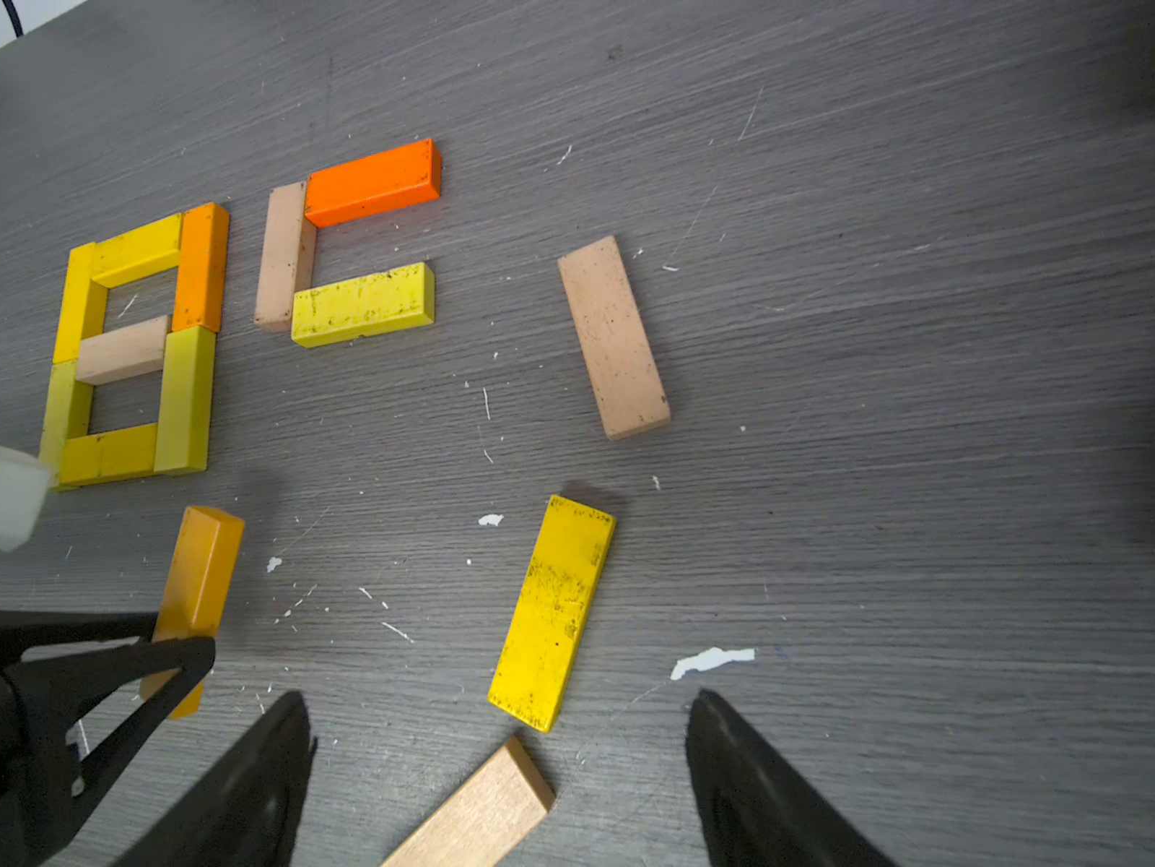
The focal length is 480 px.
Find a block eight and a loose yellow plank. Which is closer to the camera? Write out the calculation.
Block eight: at (191, 398), depth ~ 31.7 cm
Loose yellow plank: at (553, 609), depth ~ 21.4 cm
Comparison: 21.4 < 31.7
Answer: loose yellow plank
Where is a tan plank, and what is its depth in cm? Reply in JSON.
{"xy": [485, 811], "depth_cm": 21.1}
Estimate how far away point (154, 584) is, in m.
0.32
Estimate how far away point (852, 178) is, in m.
0.21
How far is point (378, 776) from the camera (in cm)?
24.5
